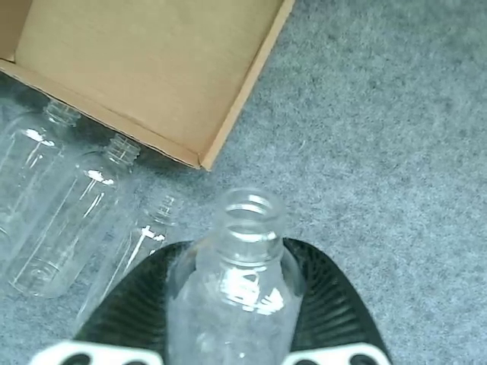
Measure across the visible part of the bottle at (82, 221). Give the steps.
True size ≈ 4.3 cm
Endpoints: (52, 200), (103, 235)
Apparent size = √((103 - 52)² + (235 - 200)²) = 62 px
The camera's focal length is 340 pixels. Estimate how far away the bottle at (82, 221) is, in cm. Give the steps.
Depth = focal length · true size / apparent size = 340 · 4.3 / 62 = 23.6 cm
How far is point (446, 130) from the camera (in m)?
0.244
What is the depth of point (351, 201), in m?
0.249
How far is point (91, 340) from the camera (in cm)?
7.6
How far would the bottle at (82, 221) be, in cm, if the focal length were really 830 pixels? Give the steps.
Depth = focal length · true size / apparent size = 830 · 4.3 / 62 = 57.6 cm
